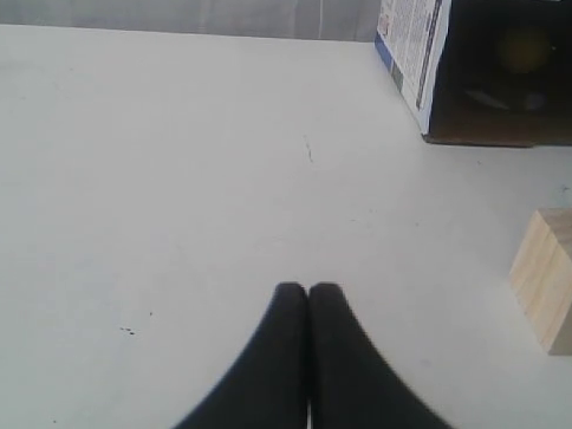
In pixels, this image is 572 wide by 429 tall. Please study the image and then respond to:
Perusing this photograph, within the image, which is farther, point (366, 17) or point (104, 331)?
point (366, 17)

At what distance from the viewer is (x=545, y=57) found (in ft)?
1.61

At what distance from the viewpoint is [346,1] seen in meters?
0.74

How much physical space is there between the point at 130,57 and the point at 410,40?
313 millimetres

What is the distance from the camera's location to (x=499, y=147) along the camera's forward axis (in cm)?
54.1

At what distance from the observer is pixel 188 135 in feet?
1.69

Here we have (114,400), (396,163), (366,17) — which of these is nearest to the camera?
(114,400)

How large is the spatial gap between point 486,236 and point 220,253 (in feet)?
0.63

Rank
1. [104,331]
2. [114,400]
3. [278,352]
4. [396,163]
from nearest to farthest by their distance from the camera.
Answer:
[278,352] → [114,400] → [104,331] → [396,163]

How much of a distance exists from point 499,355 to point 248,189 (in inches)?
8.41

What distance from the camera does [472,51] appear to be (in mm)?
481

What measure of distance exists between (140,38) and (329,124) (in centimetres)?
29.8

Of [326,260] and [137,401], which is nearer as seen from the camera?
[137,401]

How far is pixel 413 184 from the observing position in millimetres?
475

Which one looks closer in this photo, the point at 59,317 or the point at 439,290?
the point at 59,317

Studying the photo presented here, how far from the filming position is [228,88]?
60.8 centimetres

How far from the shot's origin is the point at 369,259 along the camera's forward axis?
0.39m

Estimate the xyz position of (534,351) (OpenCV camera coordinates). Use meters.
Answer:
(0.142, 0.078, 0.338)

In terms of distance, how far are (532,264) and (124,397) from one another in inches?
9.47

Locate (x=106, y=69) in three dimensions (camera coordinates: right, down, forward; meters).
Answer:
(-0.192, -0.156, 0.621)

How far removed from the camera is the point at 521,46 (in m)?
0.48

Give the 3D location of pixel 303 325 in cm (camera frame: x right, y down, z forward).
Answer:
(0.3, 1.8, 9.8)

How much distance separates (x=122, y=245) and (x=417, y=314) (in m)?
0.19
